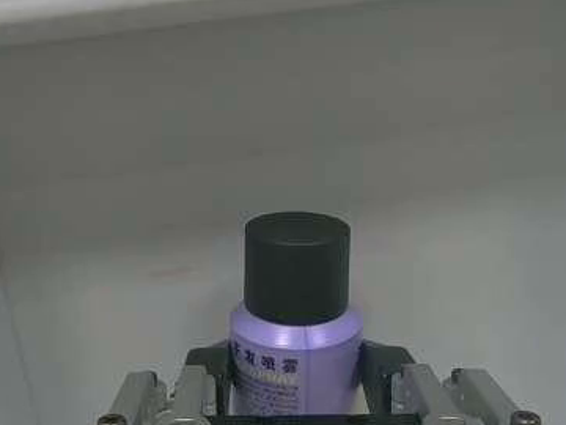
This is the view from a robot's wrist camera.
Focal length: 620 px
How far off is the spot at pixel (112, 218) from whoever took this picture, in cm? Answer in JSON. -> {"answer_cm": 23}
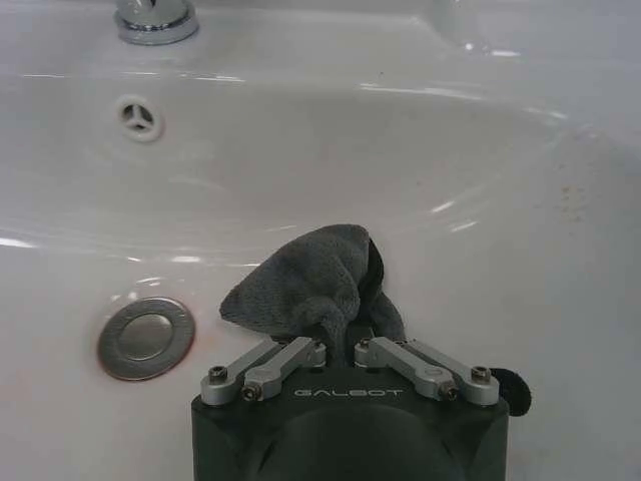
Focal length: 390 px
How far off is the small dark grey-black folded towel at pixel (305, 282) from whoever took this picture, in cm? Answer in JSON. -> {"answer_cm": 21}
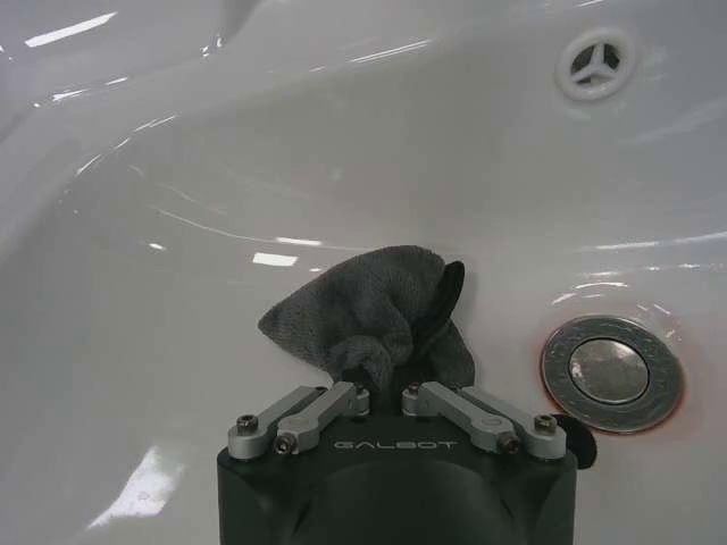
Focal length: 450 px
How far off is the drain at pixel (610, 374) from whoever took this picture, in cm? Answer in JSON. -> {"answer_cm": 22}
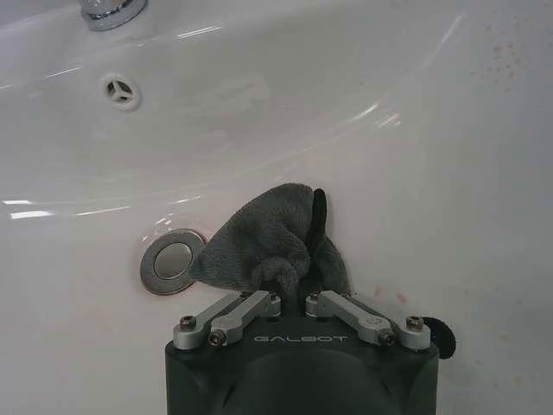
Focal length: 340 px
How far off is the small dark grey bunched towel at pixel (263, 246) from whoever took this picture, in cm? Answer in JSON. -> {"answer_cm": 21}
